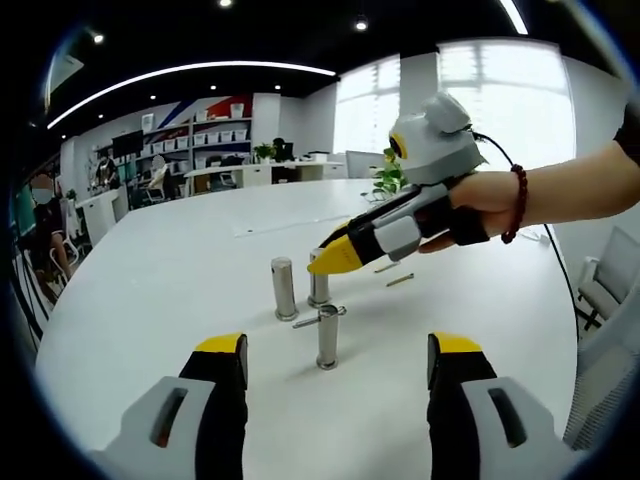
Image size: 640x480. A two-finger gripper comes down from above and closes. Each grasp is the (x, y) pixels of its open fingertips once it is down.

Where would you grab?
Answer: [[263, 291], [304, 287]]

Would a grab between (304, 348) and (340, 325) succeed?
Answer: Yes

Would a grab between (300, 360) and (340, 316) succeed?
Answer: Yes

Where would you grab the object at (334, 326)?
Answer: [[291, 342], [361, 337]]

